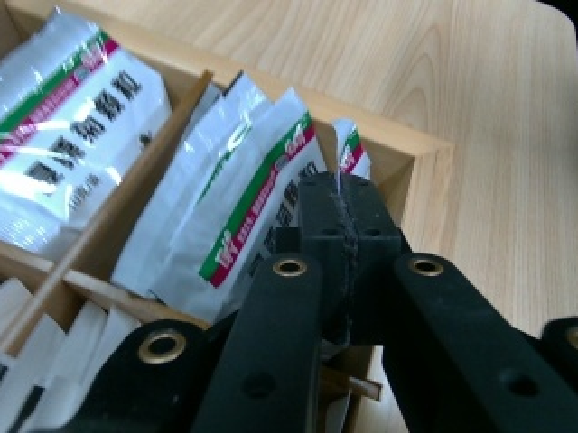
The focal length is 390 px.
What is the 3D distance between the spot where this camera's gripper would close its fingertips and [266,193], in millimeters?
16

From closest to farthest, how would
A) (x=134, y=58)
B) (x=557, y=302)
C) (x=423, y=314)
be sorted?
(x=423, y=314) → (x=134, y=58) → (x=557, y=302)

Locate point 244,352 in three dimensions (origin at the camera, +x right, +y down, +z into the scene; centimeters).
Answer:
(-0.6, 1.9, 5.6)

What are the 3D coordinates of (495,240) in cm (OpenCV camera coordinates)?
(10.7, 1.3, 19.7)

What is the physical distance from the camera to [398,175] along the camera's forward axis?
12.2 cm

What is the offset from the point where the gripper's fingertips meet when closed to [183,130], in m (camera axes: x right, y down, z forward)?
(-0.039, -0.020, 0.006)

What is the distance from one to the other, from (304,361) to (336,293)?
3.2cm

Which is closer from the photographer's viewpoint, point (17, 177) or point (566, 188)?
point (17, 177)

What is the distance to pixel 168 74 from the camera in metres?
0.123

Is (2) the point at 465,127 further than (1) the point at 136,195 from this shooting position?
Yes

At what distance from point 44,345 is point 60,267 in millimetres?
16

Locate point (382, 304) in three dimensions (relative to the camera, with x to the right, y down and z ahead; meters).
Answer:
(0.020, 0.019, 0.083)

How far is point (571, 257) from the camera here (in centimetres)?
19.9

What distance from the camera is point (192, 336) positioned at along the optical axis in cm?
6.2

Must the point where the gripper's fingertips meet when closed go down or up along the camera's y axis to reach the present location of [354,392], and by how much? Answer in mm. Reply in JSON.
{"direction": "down", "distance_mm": 40}

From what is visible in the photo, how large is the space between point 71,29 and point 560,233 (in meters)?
0.238

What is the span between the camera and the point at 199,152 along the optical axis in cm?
10.3

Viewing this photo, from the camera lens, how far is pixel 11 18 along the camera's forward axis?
128 mm

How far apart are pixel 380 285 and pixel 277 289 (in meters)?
0.025

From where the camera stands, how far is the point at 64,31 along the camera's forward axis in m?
0.115

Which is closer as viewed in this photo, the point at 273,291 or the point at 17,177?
the point at 273,291

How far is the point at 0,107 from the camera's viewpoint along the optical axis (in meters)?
0.102

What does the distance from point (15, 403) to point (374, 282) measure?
0.070 meters

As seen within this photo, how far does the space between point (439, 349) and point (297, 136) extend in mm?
76

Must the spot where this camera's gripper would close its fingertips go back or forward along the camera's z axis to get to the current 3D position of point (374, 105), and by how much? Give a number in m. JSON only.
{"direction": "forward", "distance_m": 0.129}

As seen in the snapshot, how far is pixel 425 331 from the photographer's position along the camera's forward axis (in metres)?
0.061

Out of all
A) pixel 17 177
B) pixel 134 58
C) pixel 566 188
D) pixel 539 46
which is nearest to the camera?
pixel 17 177
